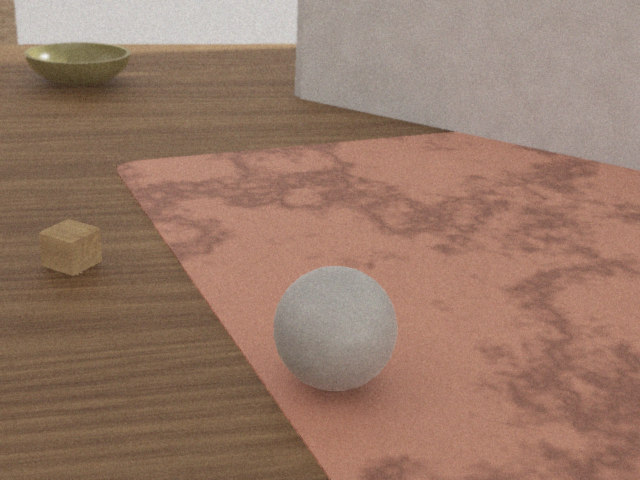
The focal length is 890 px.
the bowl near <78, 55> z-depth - 28.7 inches
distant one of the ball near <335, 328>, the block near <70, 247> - the block
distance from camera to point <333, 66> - 25.7 inches
